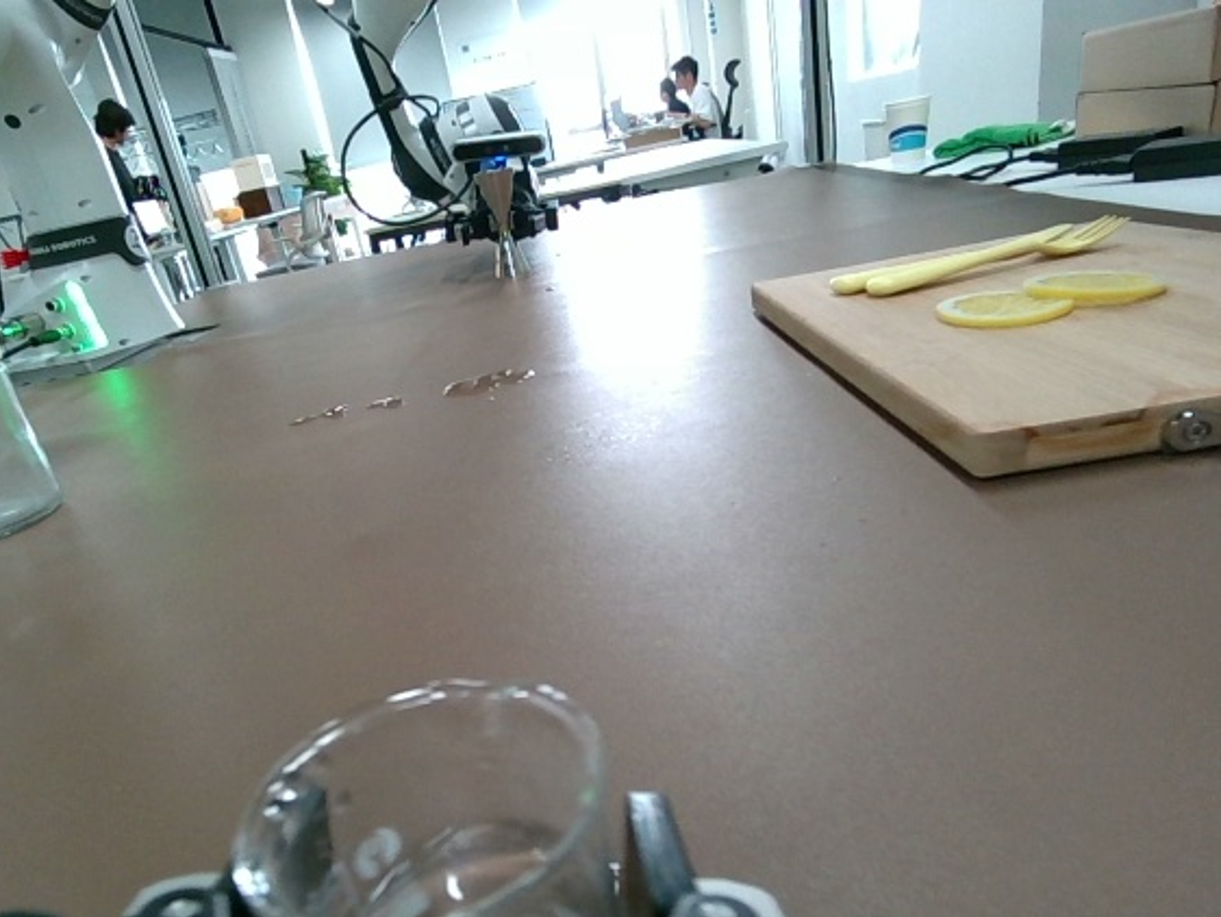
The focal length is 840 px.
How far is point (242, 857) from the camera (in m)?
0.128
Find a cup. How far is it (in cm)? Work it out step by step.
Pixel: (422, 846)
Opposite edges: (233, 861), (609, 861)
Apparent size = 609 - 233 = 376 px
True size ≈ 6.5 cm
Depth = focal length * true size / apparent size = 840 * 6.5 / 376 = 14.5 cm
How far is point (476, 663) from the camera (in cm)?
24.7
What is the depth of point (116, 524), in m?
0.430
